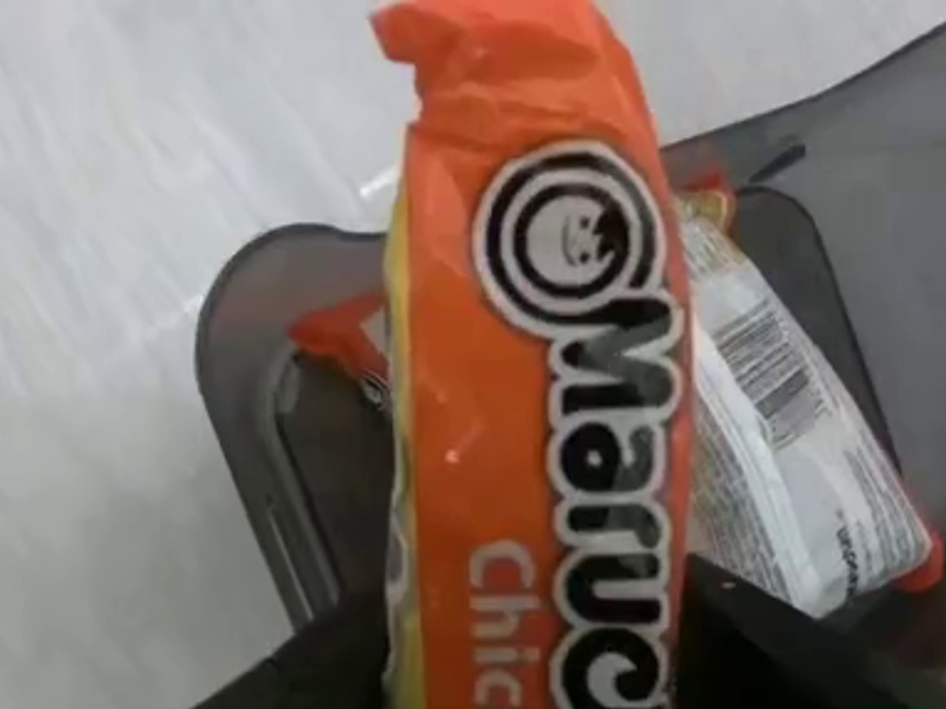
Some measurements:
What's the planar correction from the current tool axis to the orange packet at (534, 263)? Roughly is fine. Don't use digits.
Left by four millimetres, then up by forty-seven millimetres.
